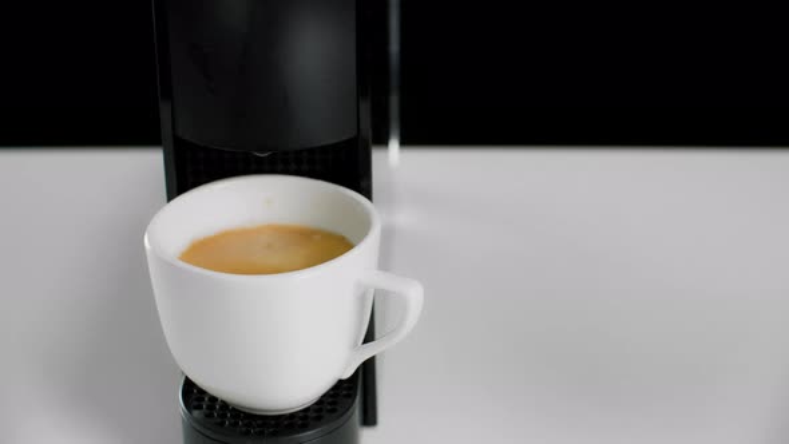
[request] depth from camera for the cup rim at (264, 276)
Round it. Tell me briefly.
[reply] Close to 57 centimeters.
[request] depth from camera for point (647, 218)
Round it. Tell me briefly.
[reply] Close to 82 centimeters.
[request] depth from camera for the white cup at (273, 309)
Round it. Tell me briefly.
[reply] Close to 57 centimeters.
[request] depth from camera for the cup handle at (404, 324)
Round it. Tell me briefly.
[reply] Close to 60 centimeters.
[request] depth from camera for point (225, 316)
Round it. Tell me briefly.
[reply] Close to 57 centimeters.
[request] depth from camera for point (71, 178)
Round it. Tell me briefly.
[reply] Close to 84 centimeters.
